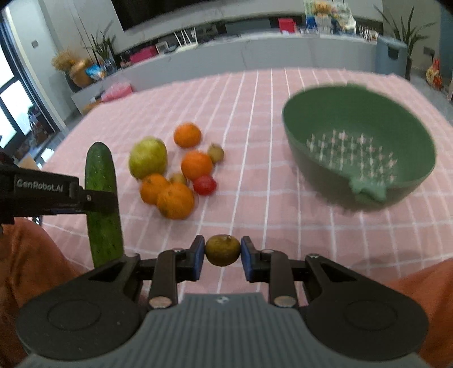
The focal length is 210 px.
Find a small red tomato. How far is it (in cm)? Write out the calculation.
Location: (204, 184)
Edges: (201, 176), (208, 195)
Size in the image = sqrt((208 - 201)^2 + (195 - 176)^2) = 20 px
True size: about 2.6 cm
Depth = focal length * true size / size in the image = 210 * 2.6 / 20 = 27.3 cm
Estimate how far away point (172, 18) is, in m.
1.422
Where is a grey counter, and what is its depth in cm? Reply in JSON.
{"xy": [255, 54], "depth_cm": 141.7}
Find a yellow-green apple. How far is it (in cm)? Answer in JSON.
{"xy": [148, 161], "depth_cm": 28.9}
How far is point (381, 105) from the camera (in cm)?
21.9
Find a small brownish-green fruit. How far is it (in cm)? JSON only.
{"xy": [223, 250], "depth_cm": 12.1}
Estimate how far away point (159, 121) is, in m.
0.455
